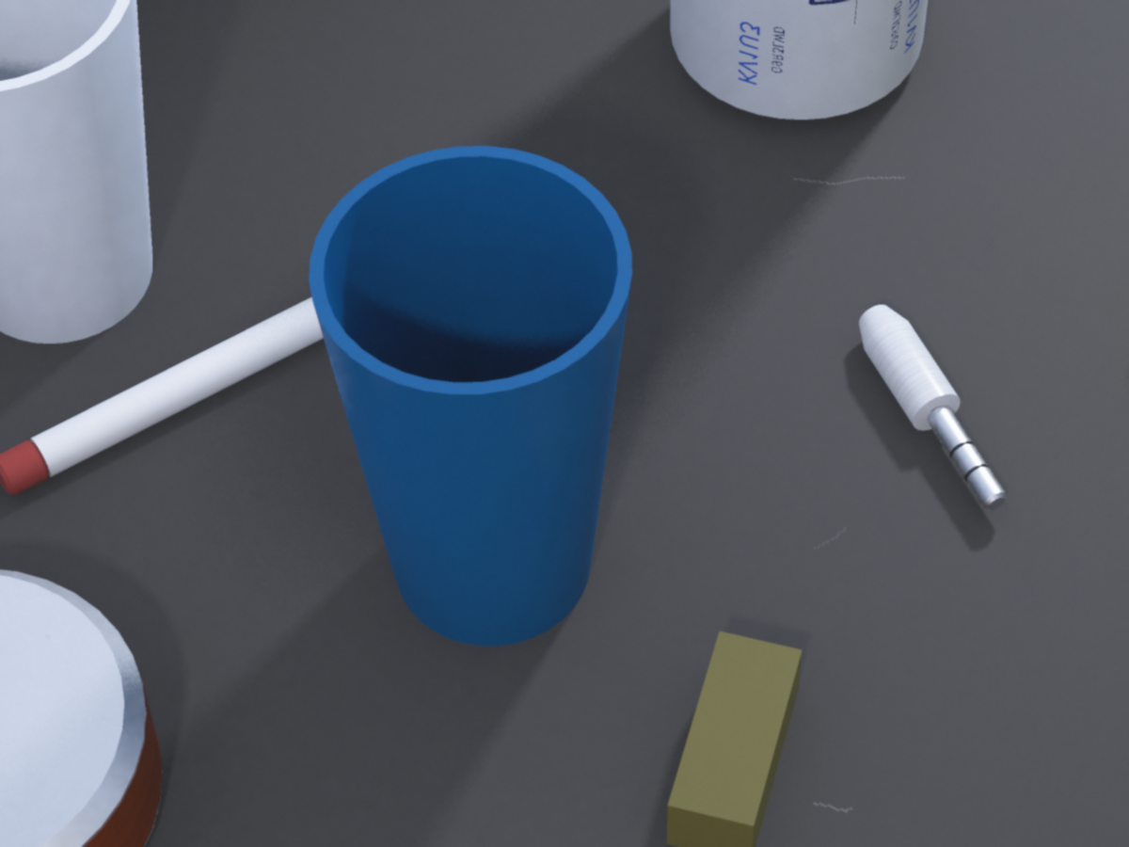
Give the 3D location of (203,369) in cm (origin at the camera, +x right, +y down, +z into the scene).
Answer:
(-8.9, -1.3, 68.1)

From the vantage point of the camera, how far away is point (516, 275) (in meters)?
0.61

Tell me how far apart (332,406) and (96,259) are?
0.07 meters

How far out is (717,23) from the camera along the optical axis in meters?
0.72

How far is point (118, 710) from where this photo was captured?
1.950 feet

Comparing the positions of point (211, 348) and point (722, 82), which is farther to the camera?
point (722, 82)

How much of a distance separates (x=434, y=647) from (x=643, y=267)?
0.12 meters

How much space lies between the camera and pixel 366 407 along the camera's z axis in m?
0.57

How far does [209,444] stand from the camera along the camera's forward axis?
68.0 centimetres

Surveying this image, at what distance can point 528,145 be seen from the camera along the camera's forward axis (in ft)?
2.42

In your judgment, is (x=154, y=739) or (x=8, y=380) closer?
(x=154, y=739)

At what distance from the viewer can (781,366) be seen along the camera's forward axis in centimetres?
69.1

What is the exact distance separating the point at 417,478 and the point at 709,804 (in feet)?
0.31

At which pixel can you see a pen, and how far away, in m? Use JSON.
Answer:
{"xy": [158, 397], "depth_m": 0.677}

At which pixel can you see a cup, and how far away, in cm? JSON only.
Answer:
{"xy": [478, 310], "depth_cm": 62.2}

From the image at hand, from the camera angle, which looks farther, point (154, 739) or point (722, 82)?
point (722, 82)

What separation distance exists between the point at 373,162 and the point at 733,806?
0.22 m

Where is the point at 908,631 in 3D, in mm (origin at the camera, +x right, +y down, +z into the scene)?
(80, 48, 644)

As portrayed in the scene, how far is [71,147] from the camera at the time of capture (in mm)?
638
